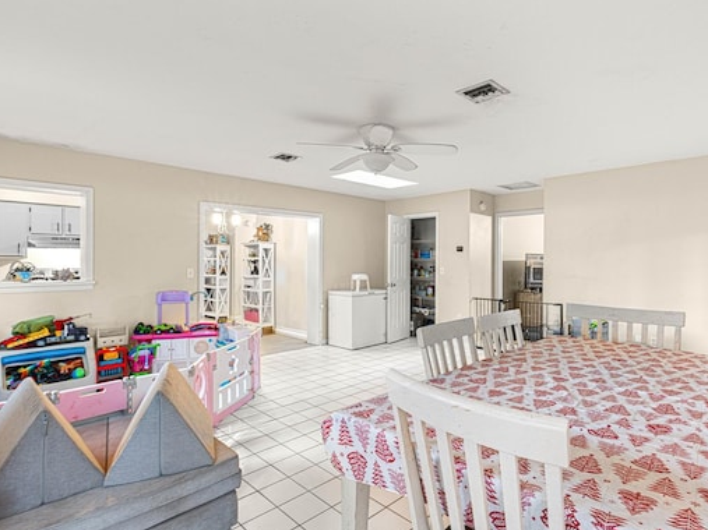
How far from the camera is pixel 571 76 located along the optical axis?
86.1 inches

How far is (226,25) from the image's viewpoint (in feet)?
5.97

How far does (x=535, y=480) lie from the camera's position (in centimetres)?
103

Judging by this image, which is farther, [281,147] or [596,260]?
[596,260]

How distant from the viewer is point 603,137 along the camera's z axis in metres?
3.27

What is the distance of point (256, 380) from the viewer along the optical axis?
4.05 meters

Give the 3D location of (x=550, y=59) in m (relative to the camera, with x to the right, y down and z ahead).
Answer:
(1.04, -1.09, 2.01)

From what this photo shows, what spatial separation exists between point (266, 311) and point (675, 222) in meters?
6.16

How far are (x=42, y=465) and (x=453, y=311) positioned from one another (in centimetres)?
554

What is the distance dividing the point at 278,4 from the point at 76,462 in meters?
1.80

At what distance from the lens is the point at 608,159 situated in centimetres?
399

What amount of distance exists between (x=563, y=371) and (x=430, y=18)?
1839 mm

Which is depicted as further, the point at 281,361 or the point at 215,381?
the point at 281,361

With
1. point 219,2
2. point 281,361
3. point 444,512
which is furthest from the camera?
point 281,361

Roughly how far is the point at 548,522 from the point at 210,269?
25.5ft

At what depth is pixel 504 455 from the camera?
2.83 feet

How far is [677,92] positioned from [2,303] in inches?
219

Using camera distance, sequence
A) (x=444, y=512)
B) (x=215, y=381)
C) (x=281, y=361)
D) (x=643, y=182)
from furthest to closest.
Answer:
(x=281, y=361), (x=643, y=182), (x=215, y=381), (x=444, y=512)

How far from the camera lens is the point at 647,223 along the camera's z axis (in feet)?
13.6

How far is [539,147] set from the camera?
3577 mm

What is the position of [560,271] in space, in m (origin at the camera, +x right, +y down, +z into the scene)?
(2.60, 0.07, 4.84)

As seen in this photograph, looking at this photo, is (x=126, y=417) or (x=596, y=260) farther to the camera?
(x=596, y=260)

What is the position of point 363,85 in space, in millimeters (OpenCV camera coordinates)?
(62, -1085, 2365)
